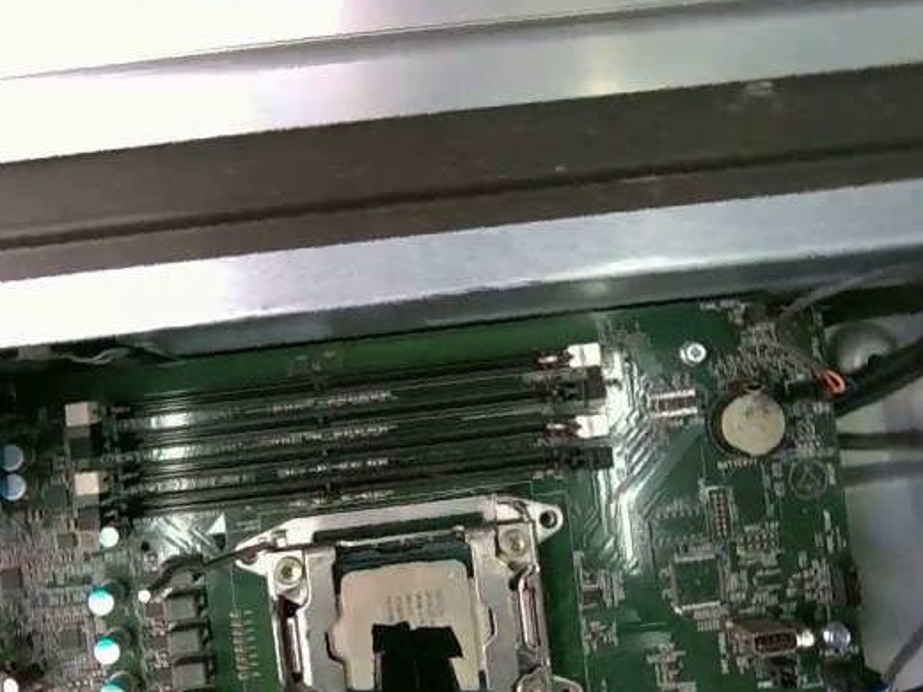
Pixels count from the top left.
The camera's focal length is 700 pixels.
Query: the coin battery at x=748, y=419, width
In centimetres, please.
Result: Around 2.3cm
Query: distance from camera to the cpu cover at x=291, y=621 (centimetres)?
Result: Around 21.3cm
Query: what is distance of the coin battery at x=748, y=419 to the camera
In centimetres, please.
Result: Around 21.6cm
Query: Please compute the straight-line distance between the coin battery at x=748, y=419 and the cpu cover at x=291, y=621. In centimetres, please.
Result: Around 15.4cm
